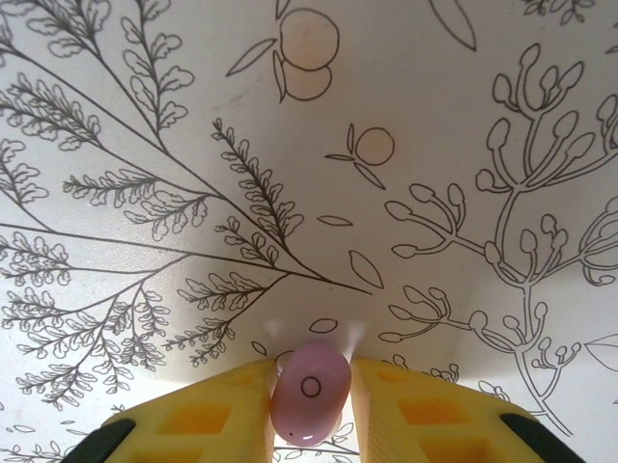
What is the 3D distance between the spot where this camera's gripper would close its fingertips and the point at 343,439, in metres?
0.026

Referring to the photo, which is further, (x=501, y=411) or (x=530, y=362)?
(x=530, y=362)

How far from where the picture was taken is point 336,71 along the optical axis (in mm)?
61

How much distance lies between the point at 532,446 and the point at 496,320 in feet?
0.110

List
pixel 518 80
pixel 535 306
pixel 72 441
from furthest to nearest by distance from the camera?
pixel 72 441, pixel 535 306, pixel 518 80

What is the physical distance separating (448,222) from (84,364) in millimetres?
90

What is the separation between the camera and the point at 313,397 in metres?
0.083

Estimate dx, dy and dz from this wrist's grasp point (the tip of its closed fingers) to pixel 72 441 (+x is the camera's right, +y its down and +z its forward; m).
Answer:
(-0.068, 0.023, 0.011)

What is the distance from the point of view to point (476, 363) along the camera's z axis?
0.091 meters

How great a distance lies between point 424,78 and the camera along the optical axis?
0.061m

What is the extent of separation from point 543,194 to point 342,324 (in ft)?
0.159

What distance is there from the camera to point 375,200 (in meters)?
0.071

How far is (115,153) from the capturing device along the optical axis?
0.219ft

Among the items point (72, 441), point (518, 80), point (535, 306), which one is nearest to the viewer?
point (518, 80)

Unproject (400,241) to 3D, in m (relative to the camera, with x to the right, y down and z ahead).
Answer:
(0.018, 0.002, 0.075)

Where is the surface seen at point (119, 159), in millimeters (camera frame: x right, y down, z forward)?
(-35, -13, 67)

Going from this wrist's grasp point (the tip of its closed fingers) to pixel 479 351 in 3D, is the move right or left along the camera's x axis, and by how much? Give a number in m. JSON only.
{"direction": "right", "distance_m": 0.039}

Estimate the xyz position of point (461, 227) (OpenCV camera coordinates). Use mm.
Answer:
(29, -1, 74)

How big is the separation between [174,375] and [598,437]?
11.6cm

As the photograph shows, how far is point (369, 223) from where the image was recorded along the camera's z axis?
7.3 centimetres

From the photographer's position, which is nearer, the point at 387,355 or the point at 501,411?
the point at 501,411

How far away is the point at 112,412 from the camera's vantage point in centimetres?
9.9

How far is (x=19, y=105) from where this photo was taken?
63 mm

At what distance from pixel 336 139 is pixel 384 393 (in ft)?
0.157

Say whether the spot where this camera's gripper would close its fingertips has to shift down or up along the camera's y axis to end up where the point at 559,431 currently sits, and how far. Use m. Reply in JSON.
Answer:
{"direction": "down", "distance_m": 0.020}

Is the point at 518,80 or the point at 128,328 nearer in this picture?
the point at 518,80
